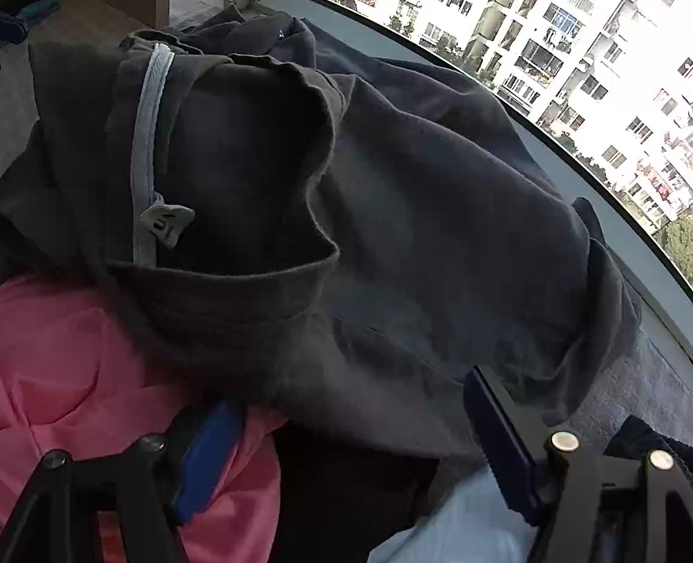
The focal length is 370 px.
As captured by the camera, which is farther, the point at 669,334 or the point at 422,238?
the point at 669,334

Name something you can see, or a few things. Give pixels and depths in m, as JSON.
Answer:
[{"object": "soft grey garment", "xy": [356, 232], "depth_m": 0.150}]

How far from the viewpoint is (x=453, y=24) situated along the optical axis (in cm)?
25.0

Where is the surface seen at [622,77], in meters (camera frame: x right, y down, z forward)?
(0.204, -0.150, 0.184)

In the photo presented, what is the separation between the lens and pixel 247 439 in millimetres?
107

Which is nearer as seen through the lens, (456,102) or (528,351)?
(528,351)

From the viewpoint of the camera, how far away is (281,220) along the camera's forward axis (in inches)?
4.36

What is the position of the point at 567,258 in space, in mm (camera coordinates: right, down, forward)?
(122, -12, 179)

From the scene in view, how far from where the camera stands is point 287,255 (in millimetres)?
110

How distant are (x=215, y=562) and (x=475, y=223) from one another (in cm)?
17.5

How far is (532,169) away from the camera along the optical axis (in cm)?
22.5

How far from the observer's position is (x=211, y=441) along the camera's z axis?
78 millimetres

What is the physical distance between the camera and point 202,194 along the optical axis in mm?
110

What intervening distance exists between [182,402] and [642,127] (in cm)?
33.5

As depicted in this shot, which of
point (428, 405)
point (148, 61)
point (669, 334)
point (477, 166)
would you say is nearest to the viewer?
point (148, 61)

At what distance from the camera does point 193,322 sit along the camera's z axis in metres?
0.103

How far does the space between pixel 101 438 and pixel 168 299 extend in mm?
52

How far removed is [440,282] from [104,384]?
14.5cm
